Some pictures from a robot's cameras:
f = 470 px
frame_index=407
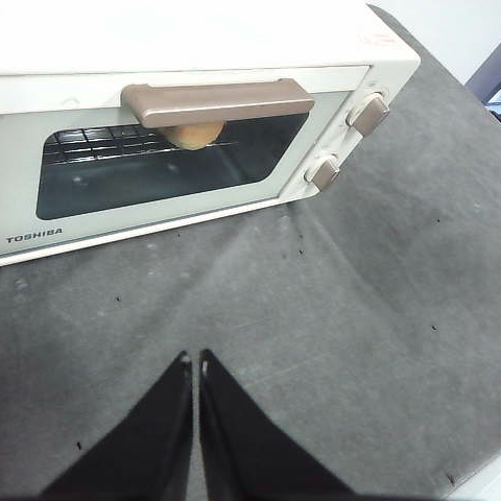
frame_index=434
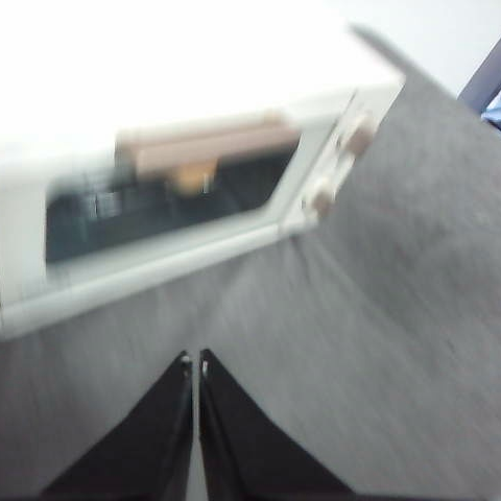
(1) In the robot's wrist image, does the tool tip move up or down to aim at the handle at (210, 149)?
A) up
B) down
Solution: A
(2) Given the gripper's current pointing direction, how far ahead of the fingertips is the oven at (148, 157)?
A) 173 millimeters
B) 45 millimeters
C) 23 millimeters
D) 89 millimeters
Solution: A
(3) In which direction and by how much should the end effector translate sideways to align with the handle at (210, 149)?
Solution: 9 millimeters right
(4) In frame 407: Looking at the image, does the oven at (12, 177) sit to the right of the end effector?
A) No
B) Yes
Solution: A
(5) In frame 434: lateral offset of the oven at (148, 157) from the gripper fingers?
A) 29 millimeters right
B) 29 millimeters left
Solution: B
